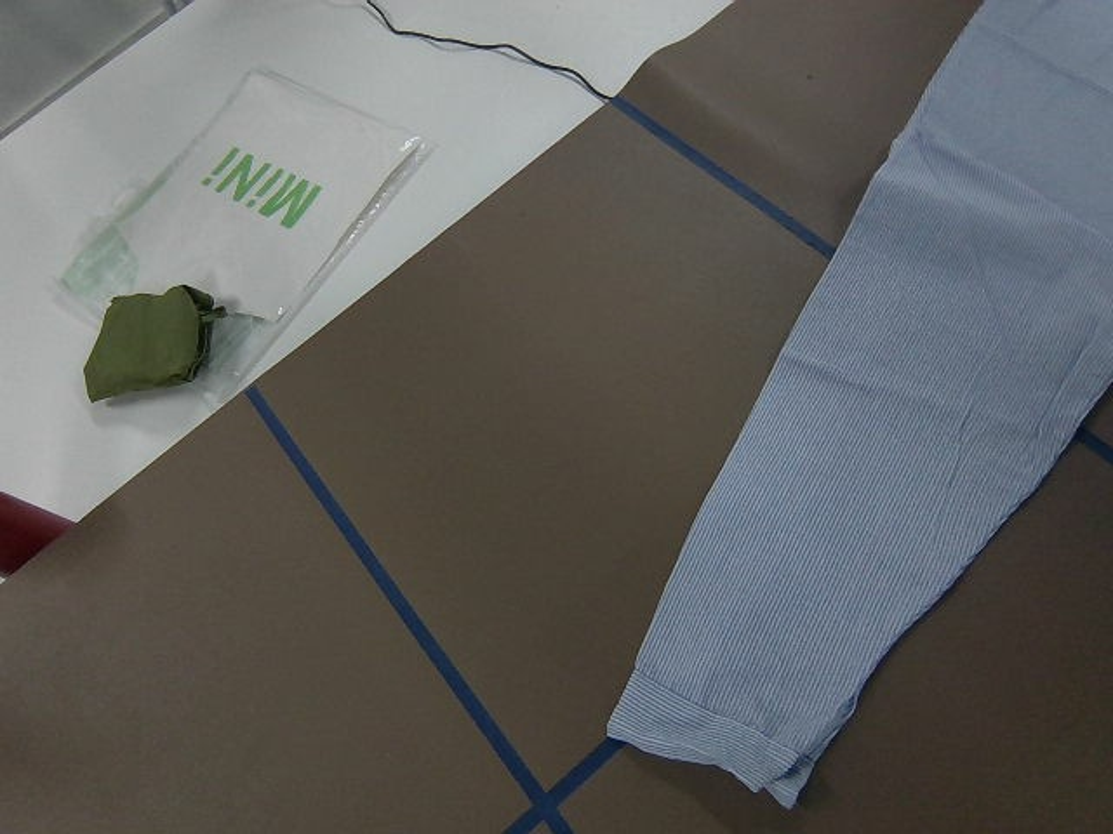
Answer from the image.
> Which direction on screen, down or up, brings the green pouch to the plastic bag at (268, 198)?
up
> Would a finger opening of 0.07m be wide enough for the green pouch? Yes or no?
no
> Right or left: which way would the plastic bag at (268, 198) need to move to be horizontally centred in the frame?
right
